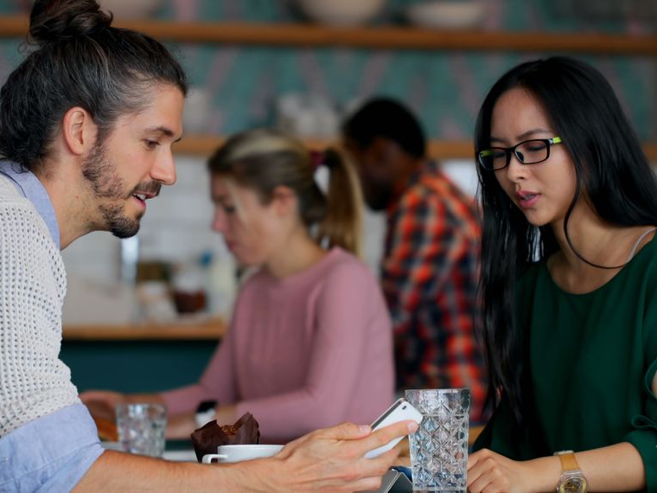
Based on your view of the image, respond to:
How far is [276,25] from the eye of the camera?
207 inches

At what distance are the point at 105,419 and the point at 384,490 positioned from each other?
1033mm

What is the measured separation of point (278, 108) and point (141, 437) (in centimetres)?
338

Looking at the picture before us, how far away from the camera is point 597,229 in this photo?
6.61ft

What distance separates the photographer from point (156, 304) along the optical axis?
505 cm

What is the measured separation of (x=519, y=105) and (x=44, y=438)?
1.02 metres

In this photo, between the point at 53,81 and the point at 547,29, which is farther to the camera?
the point at 547,29

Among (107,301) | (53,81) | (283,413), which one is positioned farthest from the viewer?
(107,301)

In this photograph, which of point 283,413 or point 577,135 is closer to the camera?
point 577,135

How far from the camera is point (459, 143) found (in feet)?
17.2

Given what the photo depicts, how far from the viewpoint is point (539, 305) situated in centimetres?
213

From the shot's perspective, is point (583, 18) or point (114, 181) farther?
point (583, 18)

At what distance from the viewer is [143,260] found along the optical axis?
5393mm

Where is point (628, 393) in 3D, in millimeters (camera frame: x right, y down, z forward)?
(487, 238, 1870)

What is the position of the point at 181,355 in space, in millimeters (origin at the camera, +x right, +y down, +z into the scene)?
(-661, 490, 5114)

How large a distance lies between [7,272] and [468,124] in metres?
4.48

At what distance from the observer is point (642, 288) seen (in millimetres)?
1868

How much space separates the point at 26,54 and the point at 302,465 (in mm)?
850

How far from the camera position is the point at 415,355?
380 cm

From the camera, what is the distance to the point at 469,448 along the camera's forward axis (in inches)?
88.5

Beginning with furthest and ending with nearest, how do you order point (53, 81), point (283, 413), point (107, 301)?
1. point (107, 301)
2. point (283, 413)
3. point (53, 81)

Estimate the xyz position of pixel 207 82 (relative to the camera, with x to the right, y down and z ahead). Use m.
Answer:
(-0.58, -0.79, 5.49)

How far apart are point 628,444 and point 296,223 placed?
1.26 meters
